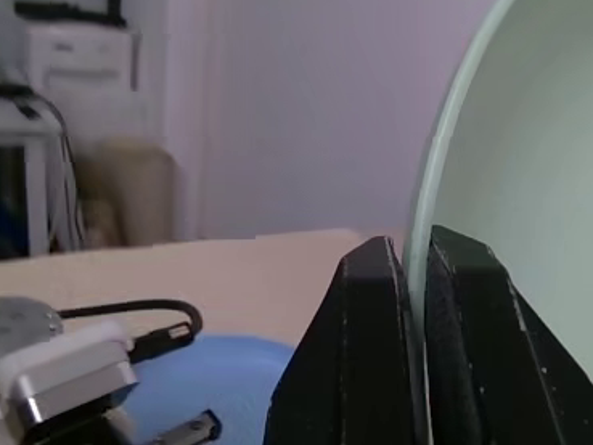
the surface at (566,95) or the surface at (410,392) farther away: the surface at (566,95)
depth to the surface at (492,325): 6.9 centimeters
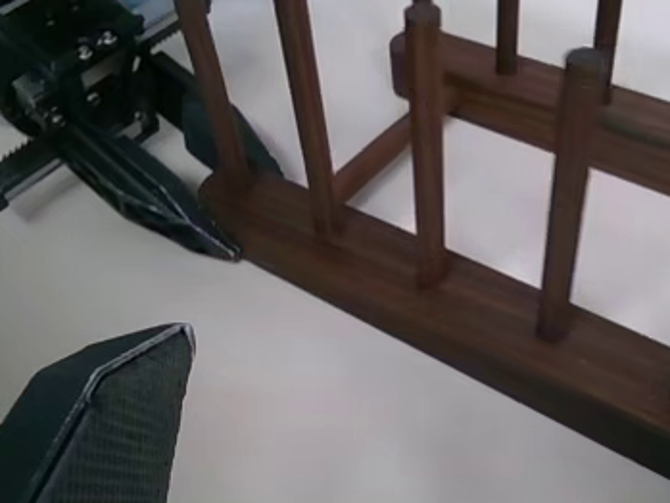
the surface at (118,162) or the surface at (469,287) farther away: the surface at (118,162)
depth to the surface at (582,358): 19.2 centimeters
